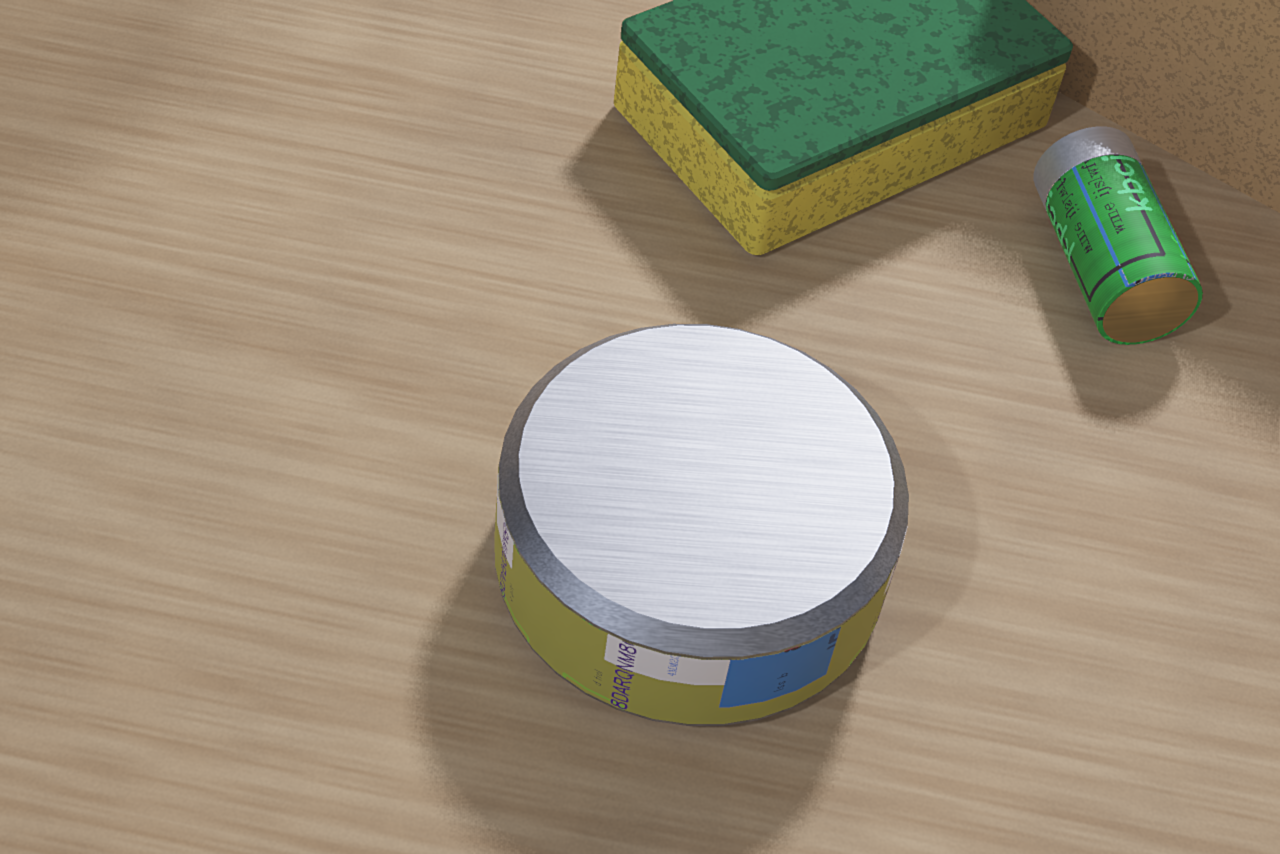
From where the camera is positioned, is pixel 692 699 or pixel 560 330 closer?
pixel 692 699

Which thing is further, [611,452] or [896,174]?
[896,174]

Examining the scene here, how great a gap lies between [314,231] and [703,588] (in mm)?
155

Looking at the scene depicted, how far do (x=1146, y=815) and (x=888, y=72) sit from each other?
194mm

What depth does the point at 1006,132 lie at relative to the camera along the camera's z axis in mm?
517

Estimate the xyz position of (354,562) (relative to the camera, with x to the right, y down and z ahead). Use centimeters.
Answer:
(-6.1, 2.9, 42.6)

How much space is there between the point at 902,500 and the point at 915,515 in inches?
1.57

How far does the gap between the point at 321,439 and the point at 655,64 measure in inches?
5.01

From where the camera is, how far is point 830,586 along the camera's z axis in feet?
1.280

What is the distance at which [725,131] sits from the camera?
1.561 ft

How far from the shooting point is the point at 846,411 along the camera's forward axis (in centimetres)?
41.8

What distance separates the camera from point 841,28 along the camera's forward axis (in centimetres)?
50.2

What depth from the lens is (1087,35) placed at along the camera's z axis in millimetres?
521

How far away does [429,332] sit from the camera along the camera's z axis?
0.467m

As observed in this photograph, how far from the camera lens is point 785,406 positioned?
1.369 feet

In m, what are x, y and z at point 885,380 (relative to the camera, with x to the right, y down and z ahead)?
(0.058, -0.011, 0.470)
